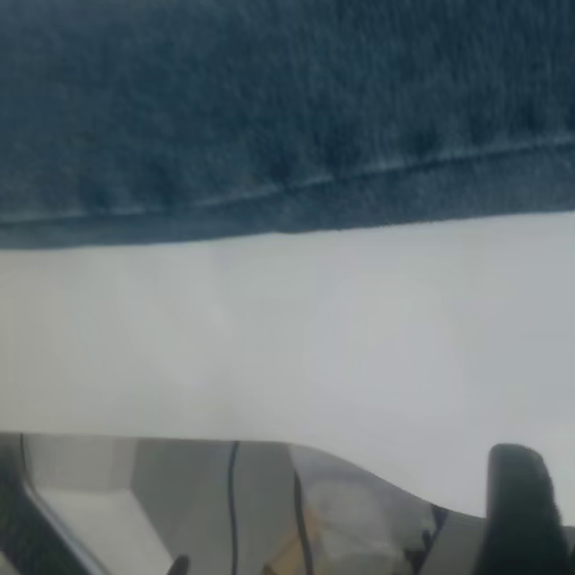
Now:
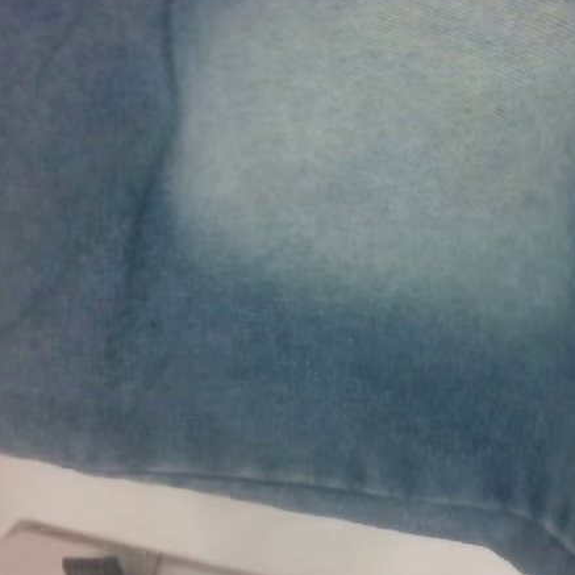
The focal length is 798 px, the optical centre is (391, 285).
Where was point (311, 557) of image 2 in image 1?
[105, 406]
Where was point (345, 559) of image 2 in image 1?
[143, 402]
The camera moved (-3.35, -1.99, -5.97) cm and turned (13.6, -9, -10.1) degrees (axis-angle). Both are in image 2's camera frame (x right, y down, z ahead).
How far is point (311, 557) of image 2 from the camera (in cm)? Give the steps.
Match in image 1: (105, 406)
Lens distortion: small
Without the rotation = (105, 406) rotated by (-13.6, 9, 10.1) degrees = (194, 556)
Parallax in x = 194 - 311 = -117 px
Pixels from centre = 194 - 391 = -197 px
Depth = (focal length * move right - pixels from centre * move ahead) / parallax = (798 * (-3.35) - (-197) * (-5.97)) / (-117) = (-2673.3 - 1176.09) / (-117) = -3849.39 / (-117) = 32.9 cm
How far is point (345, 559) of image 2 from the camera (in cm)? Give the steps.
Match in image 1: (143, 402)
Lens distortion: small
Without the rotation = (143, 402) rotated by (-13.6, 9, 10.1) degrees = (231, 560)
Parallax in x = 231 - 345 = -114 px
Pixels from centre = 231 - 391 = -160 px
Depth = (focal length * move right - pixels from centre * move ahead) / parallax = (798 * (-3.35) - (-160) * (-5.97)) / (-114) = (-2673.3 - 955.2) / (-114) = -3628.5 / (-114) = 31.8 cm
